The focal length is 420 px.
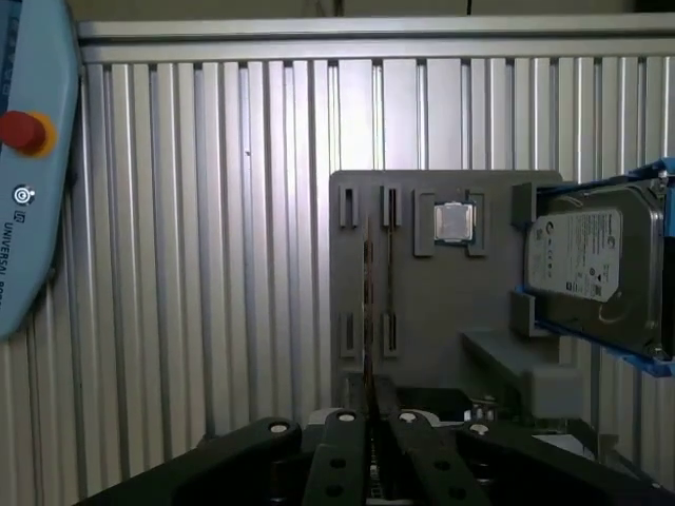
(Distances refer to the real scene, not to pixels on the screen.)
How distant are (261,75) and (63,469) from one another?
0.400m

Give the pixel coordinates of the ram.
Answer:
(368, 317)

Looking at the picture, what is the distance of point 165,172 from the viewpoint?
367mm

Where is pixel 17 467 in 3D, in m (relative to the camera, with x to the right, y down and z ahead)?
(-0.293, 0.191, 0.377)

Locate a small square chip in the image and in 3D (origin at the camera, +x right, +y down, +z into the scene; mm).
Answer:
(454, 221), at (99, -31, 357)

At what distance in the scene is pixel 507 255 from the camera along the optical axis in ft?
1.201

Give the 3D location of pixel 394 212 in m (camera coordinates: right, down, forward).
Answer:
(0.047, -0.038, 0.348)

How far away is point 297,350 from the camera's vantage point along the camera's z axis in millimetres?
378

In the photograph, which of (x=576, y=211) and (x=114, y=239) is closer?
(x=576, y=211)

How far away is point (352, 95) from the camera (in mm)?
367

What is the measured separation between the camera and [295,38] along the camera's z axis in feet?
1.206

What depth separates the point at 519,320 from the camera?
13.76 inches

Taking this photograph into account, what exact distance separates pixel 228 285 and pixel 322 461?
301 mm

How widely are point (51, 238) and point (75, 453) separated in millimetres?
198

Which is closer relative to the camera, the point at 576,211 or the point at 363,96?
the point at 576,211

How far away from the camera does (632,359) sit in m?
0.240

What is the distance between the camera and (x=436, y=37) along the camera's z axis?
0.366 meters

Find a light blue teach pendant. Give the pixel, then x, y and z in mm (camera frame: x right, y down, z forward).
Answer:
[32, 158], at (-248, -81, 334)

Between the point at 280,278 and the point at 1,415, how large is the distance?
0.928 ft
